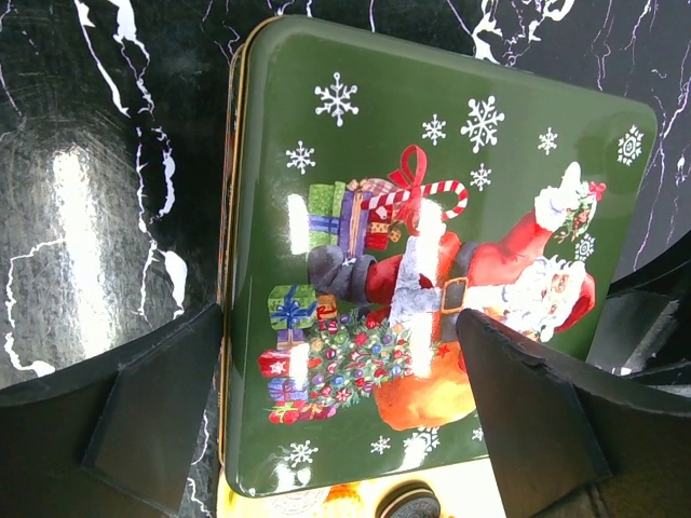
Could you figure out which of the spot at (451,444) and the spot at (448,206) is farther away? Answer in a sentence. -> It would be the spot at (451,444).
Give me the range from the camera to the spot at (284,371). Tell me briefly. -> Maybe 14.5 cm.
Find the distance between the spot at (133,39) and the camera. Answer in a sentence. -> It's 15.1 cm away.
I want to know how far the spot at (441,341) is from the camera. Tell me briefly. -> Roughly 16.5 cm.
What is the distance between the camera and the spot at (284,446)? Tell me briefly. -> 15.5 cm, roughly.
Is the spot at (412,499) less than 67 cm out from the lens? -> yep
